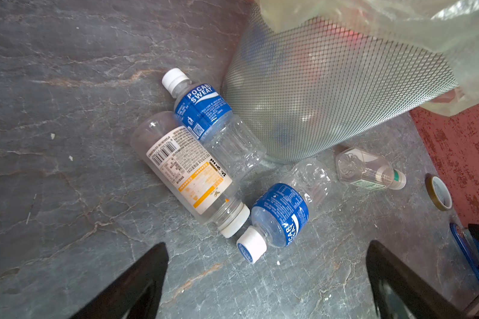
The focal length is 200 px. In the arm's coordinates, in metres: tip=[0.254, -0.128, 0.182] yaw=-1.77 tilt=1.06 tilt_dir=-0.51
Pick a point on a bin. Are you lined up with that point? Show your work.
Bin: at (339, 84)
Going straight down, the gripper lands at: (191, 259)
Gap right in the picture ≈ 0.077 m
Gap up in the picture ≈ 0.131 m
Picture right, in the arm's axes = (cos(yaw), sin(yaw)) = (cos(-1.77), sin(-1.77)) = (-0.198, -0.980)
Picture up, in the arm's axes = (-sin(yaw), cos(yaw)) = (0.980, -0.198)
Move = gap right × picture right + gap up × picture up = 0.077 × (-0.198, -0.980) + 0.131 × (0.980, -0.198) = (0.113, -0.101) m
Target = tip + move = (0.254, -0.128) + (0.113, -0.101) = (0.367, -0.229) m
Distance to move = √(0.113² + (-0.101)²) = 0.152 m
Lined up (within 0.02 m)? 0.152 ≥ 0.02, so no
